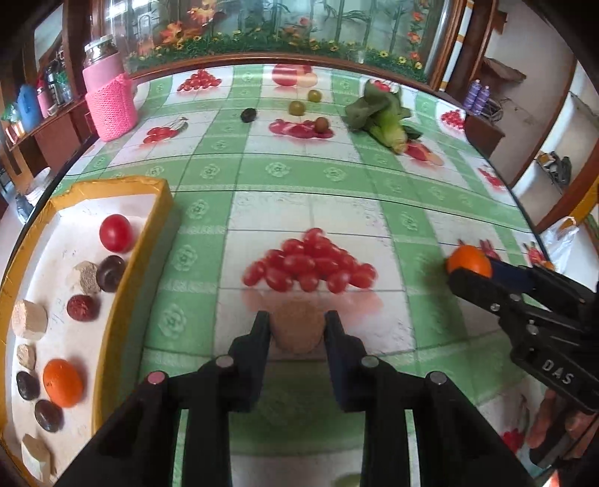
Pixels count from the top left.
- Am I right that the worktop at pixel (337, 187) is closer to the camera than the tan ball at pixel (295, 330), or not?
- nope
